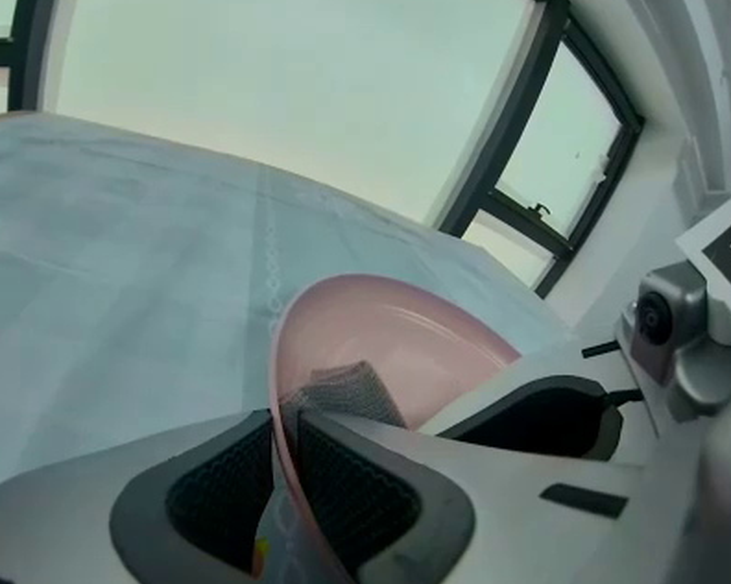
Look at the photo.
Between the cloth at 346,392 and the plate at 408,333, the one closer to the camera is the cloth.
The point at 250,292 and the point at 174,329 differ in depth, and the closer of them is the point at 174,329.
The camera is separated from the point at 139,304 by 0.131 metres.
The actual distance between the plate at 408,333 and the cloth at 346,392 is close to 0.130 metres.
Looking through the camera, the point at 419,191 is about 1.062 metres away.
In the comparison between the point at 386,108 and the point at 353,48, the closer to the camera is the point at 353,48.
